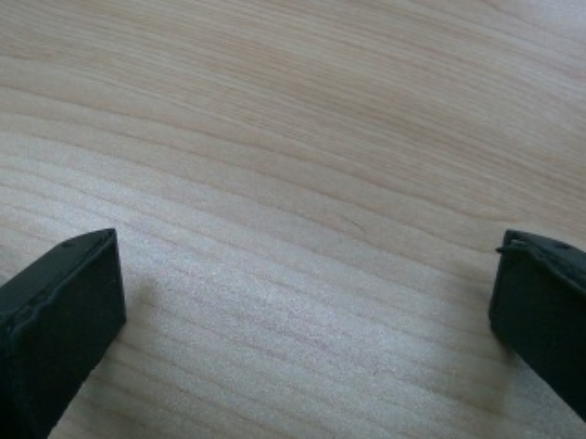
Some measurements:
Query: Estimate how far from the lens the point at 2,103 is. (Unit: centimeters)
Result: 12.2 centimeters, roughly.
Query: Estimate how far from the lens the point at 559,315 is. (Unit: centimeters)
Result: 6.9 centimeters, roughly.
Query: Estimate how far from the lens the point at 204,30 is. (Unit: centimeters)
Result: 14.0 centimeters, roughly.
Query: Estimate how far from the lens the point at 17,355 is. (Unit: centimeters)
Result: 5.2 centimeters, roughly.
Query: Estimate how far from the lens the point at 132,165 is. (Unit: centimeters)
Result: 11.4 centimeters, roughly.
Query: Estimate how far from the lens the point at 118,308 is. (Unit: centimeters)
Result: 8.8 centimeters, roughly.
